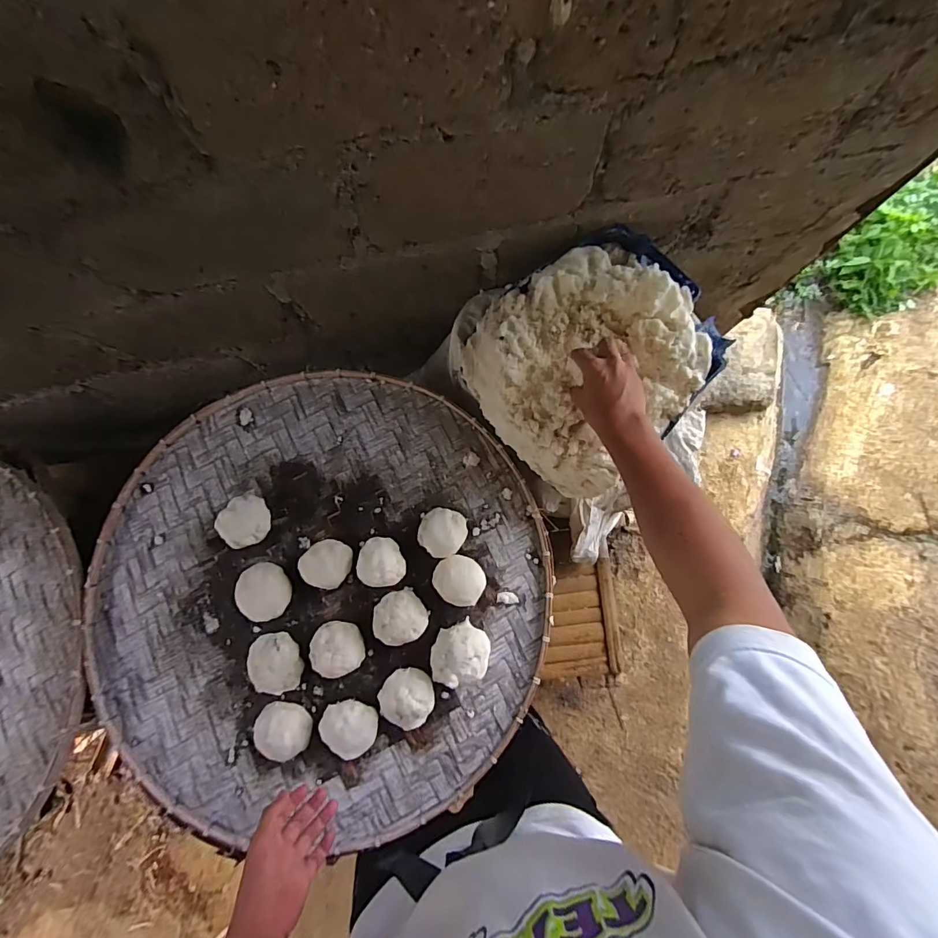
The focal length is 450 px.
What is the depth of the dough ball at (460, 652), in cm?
67.2
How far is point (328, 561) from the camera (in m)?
0.679
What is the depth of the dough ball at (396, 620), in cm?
67.1
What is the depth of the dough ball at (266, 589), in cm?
69.5
